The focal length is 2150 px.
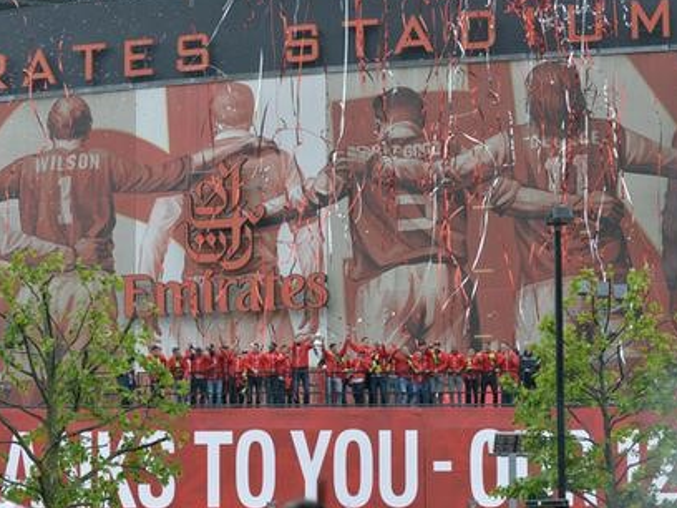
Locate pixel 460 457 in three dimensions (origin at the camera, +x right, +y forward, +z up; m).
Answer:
(2.56, 45.13, -4.26)

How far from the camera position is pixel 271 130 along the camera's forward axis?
2335 inches

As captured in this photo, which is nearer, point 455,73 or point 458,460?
point 458,460

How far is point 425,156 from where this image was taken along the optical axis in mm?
57272

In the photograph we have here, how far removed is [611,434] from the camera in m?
40.7

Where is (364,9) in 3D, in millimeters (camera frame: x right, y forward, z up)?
(701, 58838, 6674)

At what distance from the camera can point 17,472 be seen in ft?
148

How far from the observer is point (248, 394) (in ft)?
154

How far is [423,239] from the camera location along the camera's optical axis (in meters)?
56.8

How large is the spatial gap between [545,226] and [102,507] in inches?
756

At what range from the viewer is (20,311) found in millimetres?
40789

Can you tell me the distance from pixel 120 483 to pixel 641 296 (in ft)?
36.0

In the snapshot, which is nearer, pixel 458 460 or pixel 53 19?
pixel 458 460

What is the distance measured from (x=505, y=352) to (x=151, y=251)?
1516 centimetres

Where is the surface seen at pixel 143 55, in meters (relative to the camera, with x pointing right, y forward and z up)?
(-5.54, 61.25, 5.63)

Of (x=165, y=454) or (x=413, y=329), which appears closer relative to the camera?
(x=165, y=454)

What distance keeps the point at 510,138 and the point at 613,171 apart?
2.87 meters

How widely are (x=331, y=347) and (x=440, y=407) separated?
15.2ft

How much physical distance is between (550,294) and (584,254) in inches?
54.0

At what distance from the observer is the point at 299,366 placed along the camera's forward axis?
157ft

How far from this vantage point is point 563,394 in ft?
123
